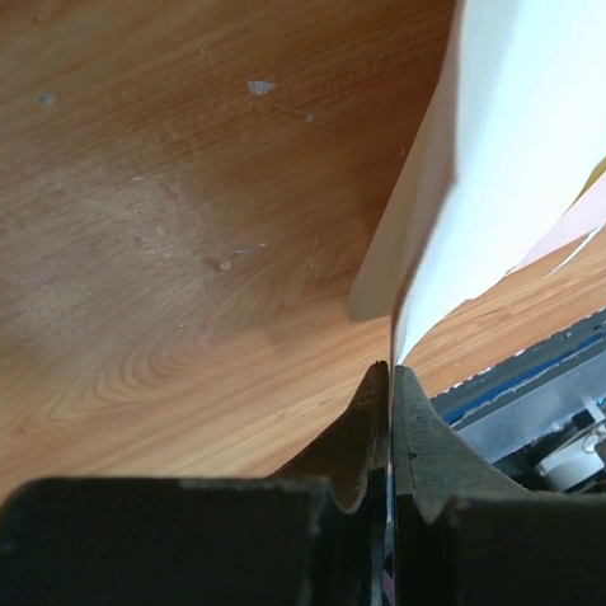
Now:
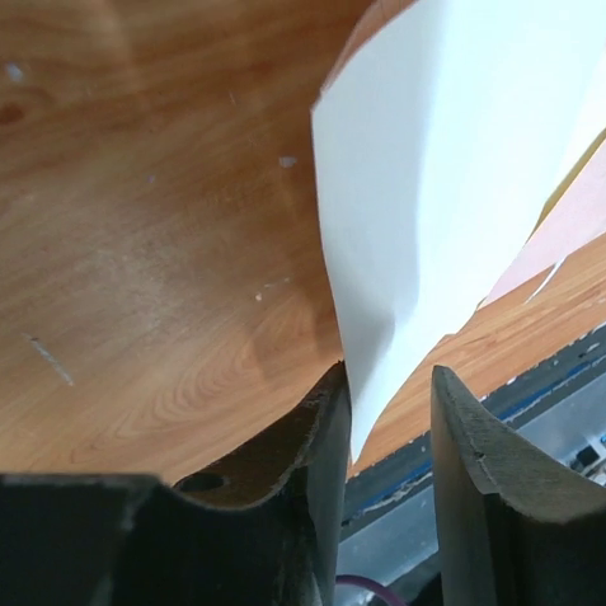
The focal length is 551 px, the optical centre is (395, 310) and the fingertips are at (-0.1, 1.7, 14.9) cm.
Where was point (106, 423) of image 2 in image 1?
[34, 406]
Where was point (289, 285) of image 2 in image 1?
[265, 251]
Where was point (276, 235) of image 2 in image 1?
[247, 188]
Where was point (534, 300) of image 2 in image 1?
[559, 271]
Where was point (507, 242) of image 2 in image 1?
[542, 207]
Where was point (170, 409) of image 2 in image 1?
[118, 389]
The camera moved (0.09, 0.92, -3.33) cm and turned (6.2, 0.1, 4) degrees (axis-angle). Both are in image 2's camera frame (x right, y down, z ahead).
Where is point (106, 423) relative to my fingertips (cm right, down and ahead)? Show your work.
Match in image 1: (34, 406)
Lens distortion: small
With the camera's turn undone = (34, 406) rotated by (-6.2, -0.1, -4) degrees = (32, 495)
Parallax in x = 32 - 106 = -74 px
Pixels from centre = 32 - 395 = -363 px
Depth = (focal length × move right - pixels from centre × move ahead) / parallax = (551 × 0.09 - (-363) × (-3.33)) / (-74) = (49.59 - 1208.79) / (-74) = -1159.2 / (-74) = 15.7 cm
Right of the camera = (x - centre x) × depth / focal length = (106 - 395) × 15.7 / 551 = -8.2 cm
Down from the camera = (y - centre y) × depth / focal length = (423 - 310) × 15.7 / 551 = 3.2 cm
Offset = (right, down, depth) - fingertips = (-8.2, 3.2, 15.7) - (-0.1, 1.7, 14.9) = (-8.1, 1.5, 0.8) cm
If I closed now, would that point be between the fingertips? no
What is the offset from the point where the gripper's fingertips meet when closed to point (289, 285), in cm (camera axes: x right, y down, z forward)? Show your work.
Match in image 1: (265, 251)
Lens distortion: small
With the camera's turn undone = (265, 251) rotated by (-6.2, -0.1, -4) degrees = (263, 320)
Parallax in y = 320 - 285 = 35 px
Pixels from centre = 320 - 310 = 10 px
Depth = (focal length × move down - pixels from centre × move ahead) / parallax = (551 × 0.92 - 10 × (-3.33)) / 35 = (506.92 - (-33.3)) / 35 = 540.22 / 35 = 15.4 cm
Right of the camera = (x - centre x) × depth / focal length = (289 - 395) × 15.4 / 551 = -3.0 cm
Down from the camera = (y - centre y) × depth / focal length = (285 - 310) × 15.4 / 551 = -0.7 cm
Offset = (right, down, depth) - fingertips = (-3.0, -0.7, 15.4) - (-0.1, 1.7, 14.9) = (-2.9, -2.4, 0.5) cm
If I closed now, would that point be between the fingertips? no
